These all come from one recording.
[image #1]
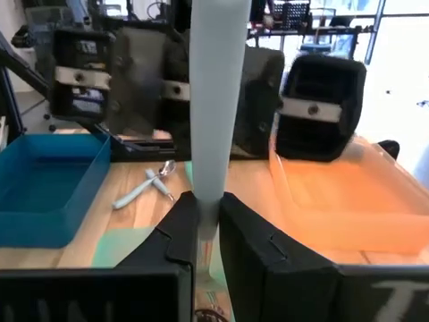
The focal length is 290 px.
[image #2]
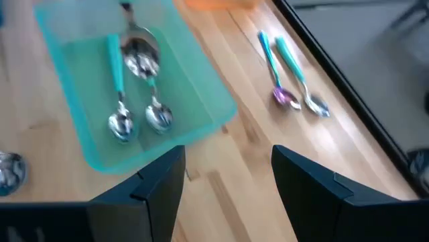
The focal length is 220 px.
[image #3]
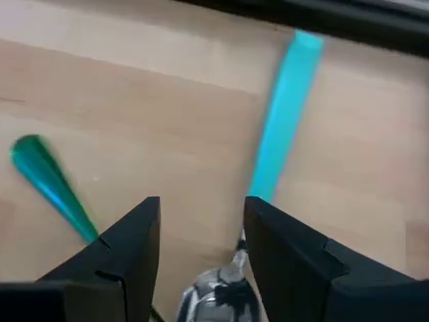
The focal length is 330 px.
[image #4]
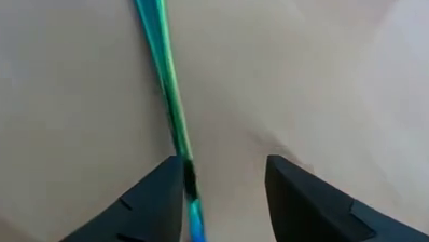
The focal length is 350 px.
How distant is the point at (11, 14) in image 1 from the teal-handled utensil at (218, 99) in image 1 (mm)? 4532 mm
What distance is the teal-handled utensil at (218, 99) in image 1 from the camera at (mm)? 78 mm
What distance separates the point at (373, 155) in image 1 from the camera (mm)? 549 mm
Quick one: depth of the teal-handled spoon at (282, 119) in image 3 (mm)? 191 mm
